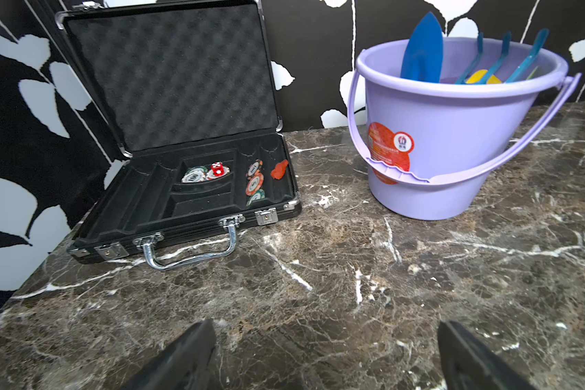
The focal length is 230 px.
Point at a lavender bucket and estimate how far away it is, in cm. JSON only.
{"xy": [441, 128], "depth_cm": 22.6}
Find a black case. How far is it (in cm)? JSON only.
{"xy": [170, 65], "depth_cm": 39.3}
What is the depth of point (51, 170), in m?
0.38
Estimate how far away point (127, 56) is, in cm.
37.6
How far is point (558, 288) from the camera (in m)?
0.25
